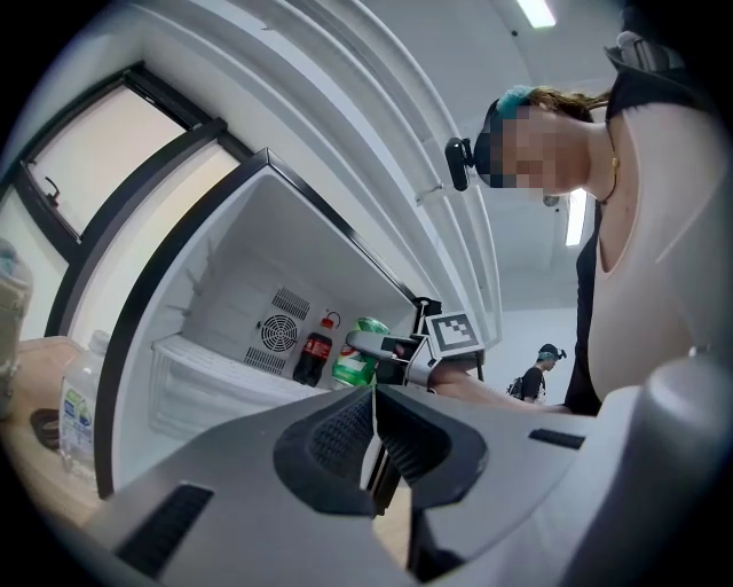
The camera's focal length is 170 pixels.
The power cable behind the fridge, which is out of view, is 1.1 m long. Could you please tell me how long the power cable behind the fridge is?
1.1 m
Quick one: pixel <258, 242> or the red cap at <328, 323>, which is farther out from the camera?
red cap at <328, 323>
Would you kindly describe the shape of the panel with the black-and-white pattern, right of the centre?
The patterned panel is roughly square.
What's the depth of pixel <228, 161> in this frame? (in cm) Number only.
62.4
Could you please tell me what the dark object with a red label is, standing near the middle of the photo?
A bottle of cola
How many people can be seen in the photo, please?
Two people
